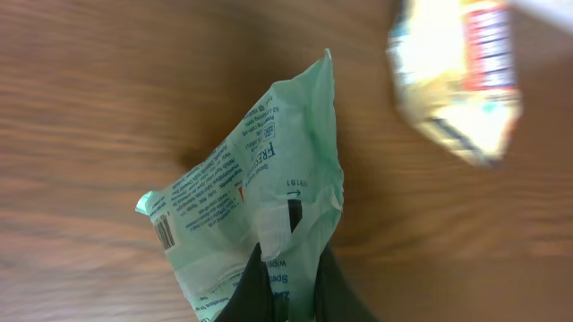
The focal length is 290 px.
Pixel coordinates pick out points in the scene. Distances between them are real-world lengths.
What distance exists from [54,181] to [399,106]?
1.015 ft

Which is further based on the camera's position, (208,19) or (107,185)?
(208,19)

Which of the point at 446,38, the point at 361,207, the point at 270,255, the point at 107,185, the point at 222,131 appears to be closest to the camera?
the point at 270,255

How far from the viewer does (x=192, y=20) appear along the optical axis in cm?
23.3

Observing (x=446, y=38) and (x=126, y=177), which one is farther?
(x=446, y=38)

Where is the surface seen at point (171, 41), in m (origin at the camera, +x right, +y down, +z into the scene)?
(-0.087, -0.091, 0.223)

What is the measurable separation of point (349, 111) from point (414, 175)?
3.99 inches

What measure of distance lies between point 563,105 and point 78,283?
0.682m

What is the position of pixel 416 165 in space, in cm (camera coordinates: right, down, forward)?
(14.3, 0.6, 31.2)

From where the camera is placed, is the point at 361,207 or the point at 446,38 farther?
the point at 446,38

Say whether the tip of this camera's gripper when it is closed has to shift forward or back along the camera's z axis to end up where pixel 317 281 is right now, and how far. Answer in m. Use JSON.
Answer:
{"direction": "back", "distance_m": 0.026}

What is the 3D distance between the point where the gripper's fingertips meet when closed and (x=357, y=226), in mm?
187

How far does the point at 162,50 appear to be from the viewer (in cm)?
21.8

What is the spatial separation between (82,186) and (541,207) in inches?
21.04

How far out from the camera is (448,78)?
0.964ft

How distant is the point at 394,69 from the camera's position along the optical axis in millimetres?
321

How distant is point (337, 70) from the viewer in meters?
0.288

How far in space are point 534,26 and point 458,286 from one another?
460mm

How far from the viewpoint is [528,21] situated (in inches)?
18.67

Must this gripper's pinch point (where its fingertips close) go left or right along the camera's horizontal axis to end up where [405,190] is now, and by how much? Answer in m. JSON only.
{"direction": "right", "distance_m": 0.125}

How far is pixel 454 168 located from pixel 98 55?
1.197ft

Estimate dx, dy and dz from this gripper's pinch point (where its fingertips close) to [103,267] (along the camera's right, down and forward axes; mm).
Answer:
(-113, 33, 86)

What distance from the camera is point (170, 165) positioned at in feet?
0.680

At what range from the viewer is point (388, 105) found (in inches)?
12.13

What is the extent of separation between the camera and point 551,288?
0.378 meters

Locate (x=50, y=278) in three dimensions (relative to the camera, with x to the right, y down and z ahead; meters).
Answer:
(-0.137, 0.070, 0.169)

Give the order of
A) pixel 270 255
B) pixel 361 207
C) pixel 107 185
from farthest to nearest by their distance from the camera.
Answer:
pixel 361 207 > pixel 107 185 > pixel 270 255
